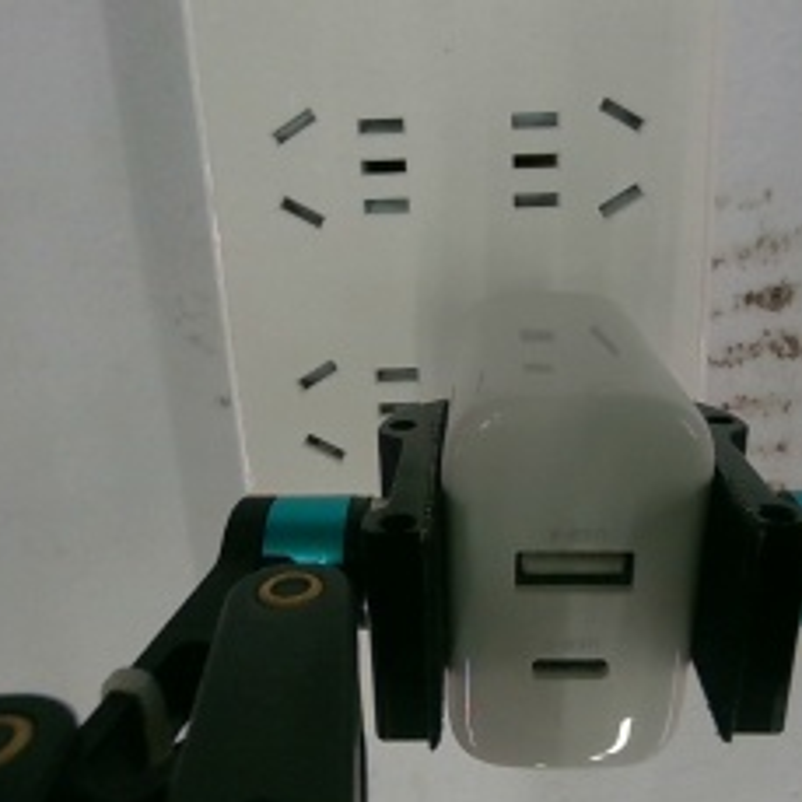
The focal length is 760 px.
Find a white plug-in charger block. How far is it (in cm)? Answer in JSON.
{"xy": [576, 471], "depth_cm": 8.2}
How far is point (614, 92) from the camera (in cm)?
12.5
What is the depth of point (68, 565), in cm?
18.2
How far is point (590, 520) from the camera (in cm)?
8.4
